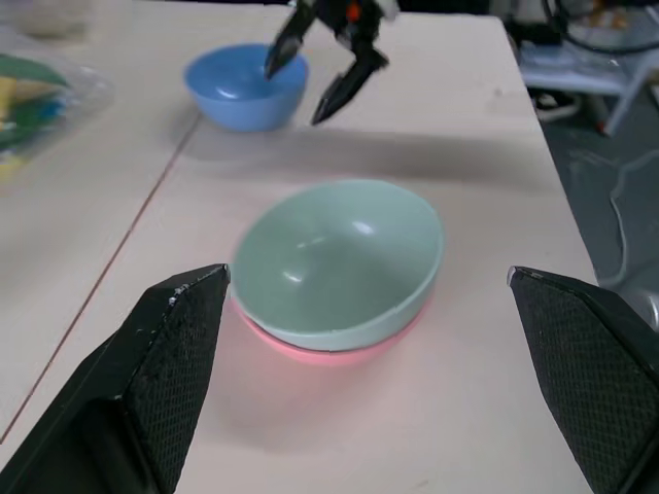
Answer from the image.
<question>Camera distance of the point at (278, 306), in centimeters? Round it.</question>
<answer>27 centimeters</answer>
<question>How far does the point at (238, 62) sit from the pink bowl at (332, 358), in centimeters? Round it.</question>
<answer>35 centimeters</answer>
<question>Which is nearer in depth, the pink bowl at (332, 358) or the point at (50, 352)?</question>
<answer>The pink bowl at (332, 358)</answer>
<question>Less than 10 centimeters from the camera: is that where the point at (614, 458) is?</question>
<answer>Yes</answer>
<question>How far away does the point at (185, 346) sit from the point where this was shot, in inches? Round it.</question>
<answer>3 inches</answer>
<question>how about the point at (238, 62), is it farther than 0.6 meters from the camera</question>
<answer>No</answer>
